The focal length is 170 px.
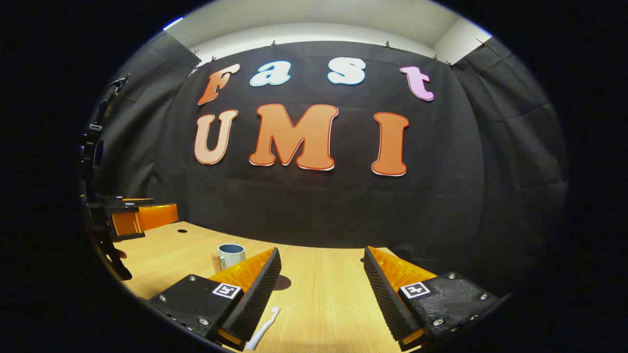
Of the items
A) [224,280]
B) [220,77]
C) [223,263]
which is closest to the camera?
[224,280]

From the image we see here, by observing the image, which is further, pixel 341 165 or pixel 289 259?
pixel 341 165

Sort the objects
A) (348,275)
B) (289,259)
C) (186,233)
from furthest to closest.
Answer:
(186,233), (289,259), (348,275)

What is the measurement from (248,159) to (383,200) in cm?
60.8

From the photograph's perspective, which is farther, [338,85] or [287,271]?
[338,85]

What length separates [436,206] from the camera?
0.59m

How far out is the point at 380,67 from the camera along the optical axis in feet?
2.05

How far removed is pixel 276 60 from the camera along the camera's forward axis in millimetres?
687

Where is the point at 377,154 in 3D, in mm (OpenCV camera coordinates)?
(255, -99, 624)

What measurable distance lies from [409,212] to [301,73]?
88.9 centimetres

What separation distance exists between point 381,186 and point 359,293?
463mm

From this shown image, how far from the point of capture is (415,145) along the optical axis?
1.970ft

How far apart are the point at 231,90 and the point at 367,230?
1.04 m

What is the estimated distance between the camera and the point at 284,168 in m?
0.66

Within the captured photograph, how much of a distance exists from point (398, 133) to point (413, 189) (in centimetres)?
27.7

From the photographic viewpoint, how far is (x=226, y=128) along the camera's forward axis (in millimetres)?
691

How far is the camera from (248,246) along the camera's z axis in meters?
0.58

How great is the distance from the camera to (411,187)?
1.999 feet

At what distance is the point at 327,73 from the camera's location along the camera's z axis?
2.141 feet

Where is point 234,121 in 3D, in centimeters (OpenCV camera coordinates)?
(-38.5, -29.6, 68.8)

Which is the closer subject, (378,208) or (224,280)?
(224,280)

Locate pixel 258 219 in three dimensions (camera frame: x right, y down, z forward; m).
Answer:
(-0.246, 0.214, 0.685)

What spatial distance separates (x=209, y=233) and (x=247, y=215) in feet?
0.81
